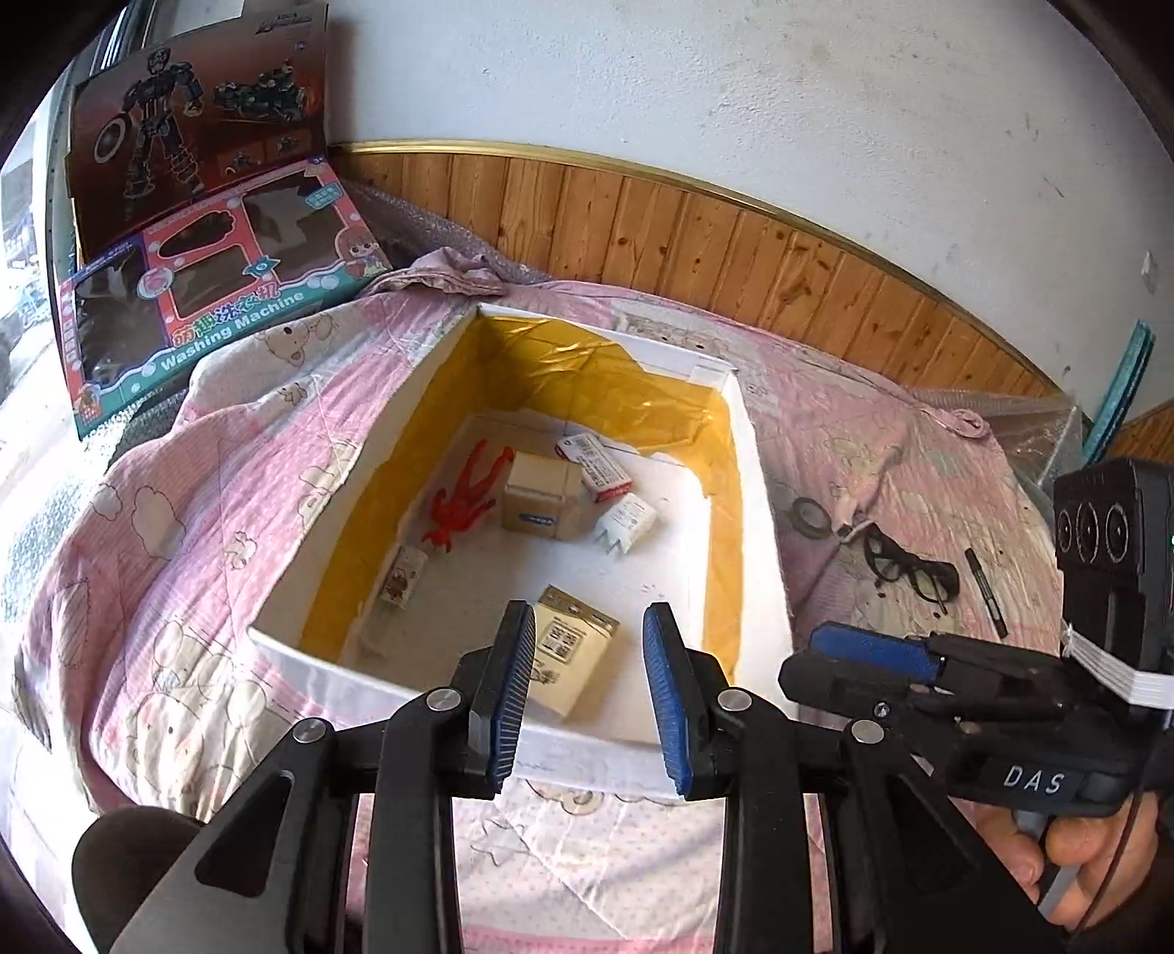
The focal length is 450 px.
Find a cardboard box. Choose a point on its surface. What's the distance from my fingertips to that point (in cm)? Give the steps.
Where the fingertips would meet: at (585, 614), depth: about 13.1 cm
Cardboard box: at (540, 498), depth: about 31.7 cm
Ahead = object depth - fingertip depth = 31.7 - 13.1 = 18.6 cm
Right of the fingertips: about -3.2 cm
Down from the fingertips: about -3.4 cm
Straight-line distance = sqrt(ahead^2 + right^2 + down^2) = sqrt(18.6^2 + (-3.2)^2 + (-3.4)^2) = 19.2 cm
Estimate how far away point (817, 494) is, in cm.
45.5
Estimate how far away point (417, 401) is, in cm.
28.7
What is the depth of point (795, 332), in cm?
69.8
